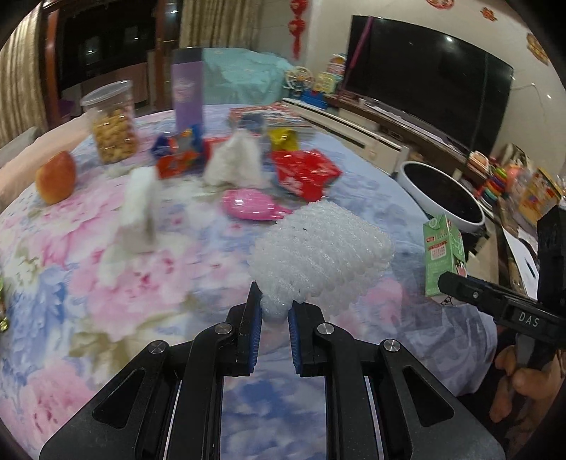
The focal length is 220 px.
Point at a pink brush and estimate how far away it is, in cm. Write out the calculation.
Location: (249, 205)
Endpoints: (221, 202), (282, 206)
Size in pixels = √((282 - 221)² + (206 - 202)²) = 61 px
True size ≈ 6.8 cm
Distance = focal length · true size / size in pixels = 220 · 6.8 / 61 = 24.5 cm
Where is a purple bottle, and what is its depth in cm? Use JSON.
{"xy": [187, 92], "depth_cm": 31.8}
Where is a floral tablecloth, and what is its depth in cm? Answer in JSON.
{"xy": [88, 283], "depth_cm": 15.0}
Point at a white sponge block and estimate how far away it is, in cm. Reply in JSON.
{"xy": [138, 208], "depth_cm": 16.2}
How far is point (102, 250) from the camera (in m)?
0.179
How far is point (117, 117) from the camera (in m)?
0.267
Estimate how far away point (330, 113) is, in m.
1.389
